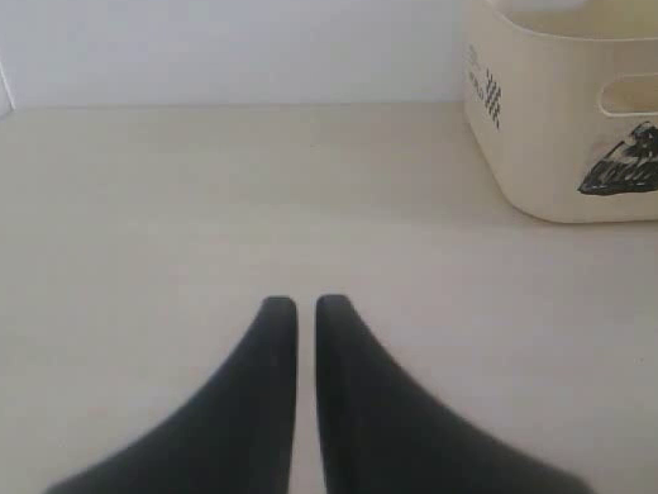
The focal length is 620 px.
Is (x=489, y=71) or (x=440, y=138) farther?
(x=440, y=138)

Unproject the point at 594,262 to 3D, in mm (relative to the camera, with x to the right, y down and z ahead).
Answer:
(176, 10, 425)

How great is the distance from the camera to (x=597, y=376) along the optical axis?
1.136ft

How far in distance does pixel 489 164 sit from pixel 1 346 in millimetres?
381

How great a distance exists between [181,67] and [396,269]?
36.2 cm

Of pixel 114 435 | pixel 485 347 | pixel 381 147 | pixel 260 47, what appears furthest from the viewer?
pixel 260 47

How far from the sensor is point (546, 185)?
437 millimetres

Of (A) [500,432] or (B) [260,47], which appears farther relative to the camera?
(B) [260,47]

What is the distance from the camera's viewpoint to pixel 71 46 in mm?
639

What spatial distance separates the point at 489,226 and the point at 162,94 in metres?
0.393

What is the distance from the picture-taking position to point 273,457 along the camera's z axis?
0.221 ft

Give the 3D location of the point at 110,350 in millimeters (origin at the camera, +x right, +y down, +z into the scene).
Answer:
(-130, 61, 374)

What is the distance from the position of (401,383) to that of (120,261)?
15.49 inches

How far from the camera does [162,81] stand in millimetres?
658

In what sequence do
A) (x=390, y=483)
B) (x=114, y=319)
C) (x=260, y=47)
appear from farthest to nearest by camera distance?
(x=260, y=47) > (x=114, y=319) > (x=390, y=483)

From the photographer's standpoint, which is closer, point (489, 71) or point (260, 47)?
point (489, 71)

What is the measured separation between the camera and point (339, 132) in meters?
0.605

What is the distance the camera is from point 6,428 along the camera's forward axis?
0.332 meters

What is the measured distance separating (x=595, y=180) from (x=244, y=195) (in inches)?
10.39

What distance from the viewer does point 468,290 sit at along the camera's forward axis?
0.406 metres

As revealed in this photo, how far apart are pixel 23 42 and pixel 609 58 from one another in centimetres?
56.9

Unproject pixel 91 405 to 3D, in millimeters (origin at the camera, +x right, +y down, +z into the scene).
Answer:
(-128, 85, 342)

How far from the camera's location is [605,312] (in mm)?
387
